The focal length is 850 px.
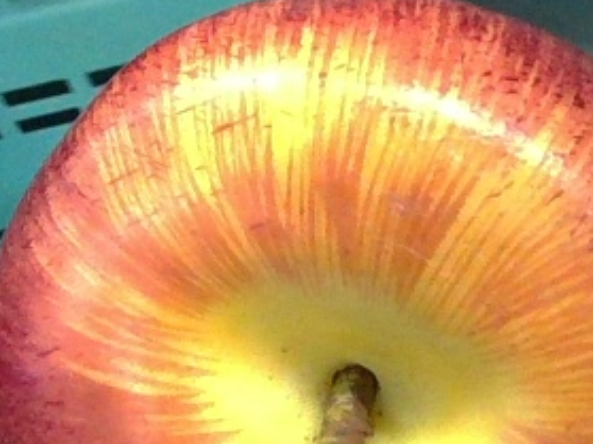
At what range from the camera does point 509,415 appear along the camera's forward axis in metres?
0.067

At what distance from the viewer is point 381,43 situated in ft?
0.223

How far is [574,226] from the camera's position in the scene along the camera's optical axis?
0.063 metres

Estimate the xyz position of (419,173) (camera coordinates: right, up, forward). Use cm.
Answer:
(0.9, 0.4, 6.4)

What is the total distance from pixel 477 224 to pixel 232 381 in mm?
23

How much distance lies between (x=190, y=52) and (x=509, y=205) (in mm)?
30

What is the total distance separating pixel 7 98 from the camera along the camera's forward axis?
0.934 ft

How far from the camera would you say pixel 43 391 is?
0.069 m

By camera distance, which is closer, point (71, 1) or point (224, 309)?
point (224, 309)

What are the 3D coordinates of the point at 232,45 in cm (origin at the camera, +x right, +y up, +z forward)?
(-0.5, 1.5, 7.1)

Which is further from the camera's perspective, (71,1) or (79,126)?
(71,1)

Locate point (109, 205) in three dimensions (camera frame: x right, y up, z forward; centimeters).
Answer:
(-1.5, 0.1, 6.8)

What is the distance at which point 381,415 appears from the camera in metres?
0.072

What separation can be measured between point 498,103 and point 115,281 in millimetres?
33

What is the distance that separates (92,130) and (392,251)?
0.092 feet

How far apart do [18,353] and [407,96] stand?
1.49 inches

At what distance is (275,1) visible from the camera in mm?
76

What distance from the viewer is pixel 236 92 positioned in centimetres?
6.8

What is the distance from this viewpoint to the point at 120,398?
0.223ft
